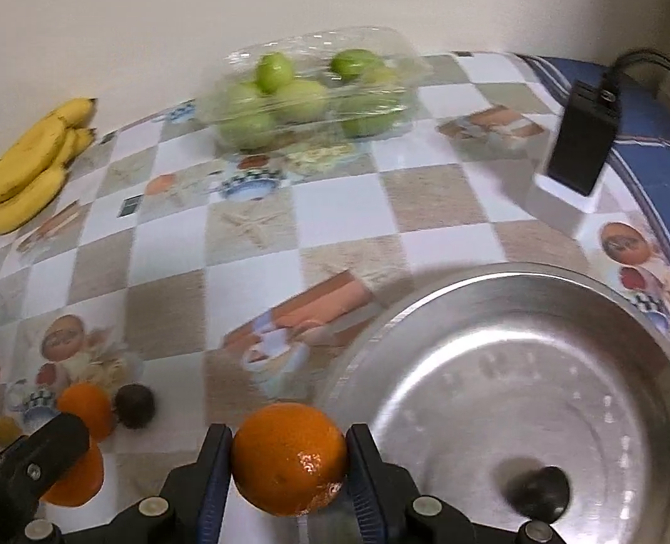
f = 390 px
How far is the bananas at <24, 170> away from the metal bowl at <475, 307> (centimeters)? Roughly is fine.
Approx. 45 centimeters

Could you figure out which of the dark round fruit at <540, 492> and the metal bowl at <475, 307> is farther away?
The metal bowl

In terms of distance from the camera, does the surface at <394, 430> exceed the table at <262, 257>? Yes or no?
No

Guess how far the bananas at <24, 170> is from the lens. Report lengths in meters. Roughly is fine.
Approx. 0.31 meters

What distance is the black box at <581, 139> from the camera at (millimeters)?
Approx. 191 millimeters

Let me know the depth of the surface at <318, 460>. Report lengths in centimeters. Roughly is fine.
Approx. 10 centimeters

